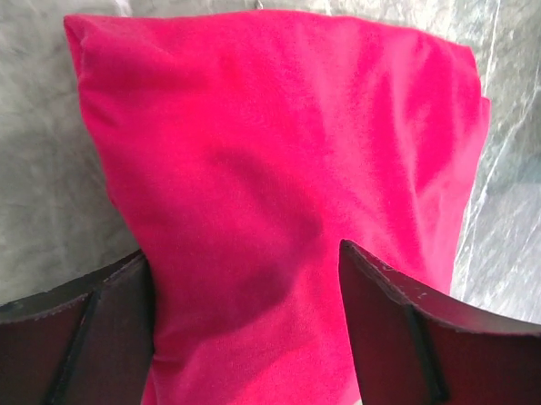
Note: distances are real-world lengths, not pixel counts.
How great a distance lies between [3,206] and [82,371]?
0.224 ft

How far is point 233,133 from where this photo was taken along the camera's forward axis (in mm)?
127

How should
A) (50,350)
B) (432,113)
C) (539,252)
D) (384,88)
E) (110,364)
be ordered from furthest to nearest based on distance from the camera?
(539,252) → (432,113) → (384,88) → (110,364) → (50,350)

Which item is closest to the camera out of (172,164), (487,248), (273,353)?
(172,164)

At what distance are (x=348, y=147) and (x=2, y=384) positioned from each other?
0.146 m

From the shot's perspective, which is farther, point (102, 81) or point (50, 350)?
point (102, 81)

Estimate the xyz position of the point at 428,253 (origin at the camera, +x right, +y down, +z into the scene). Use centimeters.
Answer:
(9.0, 2.9, 20.2)

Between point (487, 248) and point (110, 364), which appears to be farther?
point (487, 248)

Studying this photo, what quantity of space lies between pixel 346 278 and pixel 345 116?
7.6cm

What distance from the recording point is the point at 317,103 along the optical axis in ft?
0.496

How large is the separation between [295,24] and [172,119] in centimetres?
6.8

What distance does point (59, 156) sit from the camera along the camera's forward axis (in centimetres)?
12.1

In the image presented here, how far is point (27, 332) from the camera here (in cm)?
6.0

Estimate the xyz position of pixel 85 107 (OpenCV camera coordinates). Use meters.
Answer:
(-0.057, -0.029, 0.108)

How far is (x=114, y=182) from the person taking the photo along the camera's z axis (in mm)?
114

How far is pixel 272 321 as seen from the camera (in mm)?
139

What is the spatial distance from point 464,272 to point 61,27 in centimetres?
37.6

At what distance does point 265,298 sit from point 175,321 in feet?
0.111

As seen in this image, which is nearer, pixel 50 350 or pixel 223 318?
pixel 50 350

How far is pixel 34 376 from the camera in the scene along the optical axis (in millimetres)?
63

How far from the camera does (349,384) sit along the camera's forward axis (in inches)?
6.60

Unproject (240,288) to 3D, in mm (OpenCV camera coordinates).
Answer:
(-11, 32, 131)

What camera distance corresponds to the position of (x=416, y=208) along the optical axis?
19.0 cm
